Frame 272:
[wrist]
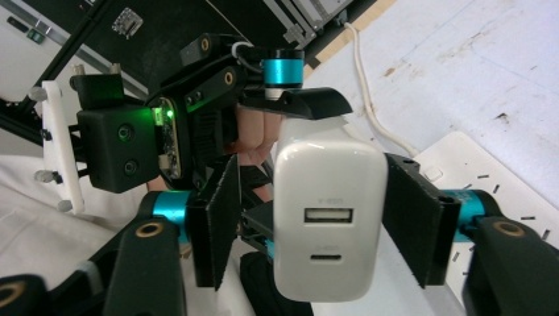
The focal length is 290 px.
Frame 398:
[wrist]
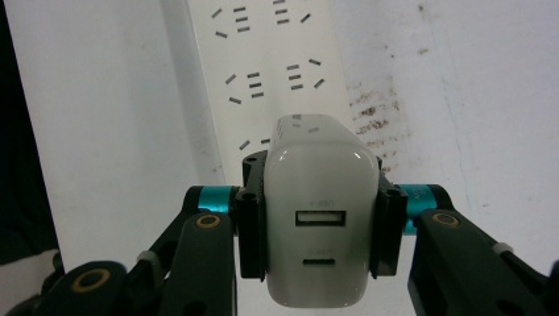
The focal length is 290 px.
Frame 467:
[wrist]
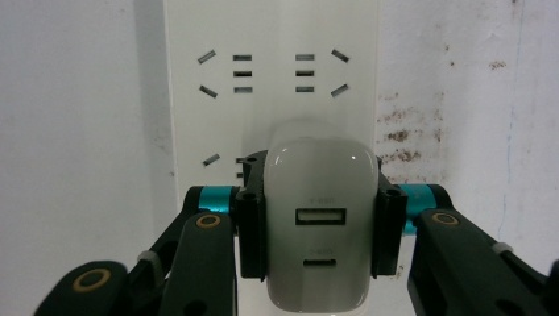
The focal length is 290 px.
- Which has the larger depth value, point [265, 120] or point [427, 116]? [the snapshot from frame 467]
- Point [427, 116].
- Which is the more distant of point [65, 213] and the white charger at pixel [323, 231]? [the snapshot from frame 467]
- Point [65, 213].
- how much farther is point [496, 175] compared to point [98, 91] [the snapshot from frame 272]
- 72 mm.
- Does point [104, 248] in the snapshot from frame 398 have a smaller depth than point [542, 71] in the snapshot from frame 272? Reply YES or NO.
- YES.
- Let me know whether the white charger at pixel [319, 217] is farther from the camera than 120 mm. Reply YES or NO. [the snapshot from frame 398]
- NO.
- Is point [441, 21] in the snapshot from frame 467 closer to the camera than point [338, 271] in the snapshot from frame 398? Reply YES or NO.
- NO.
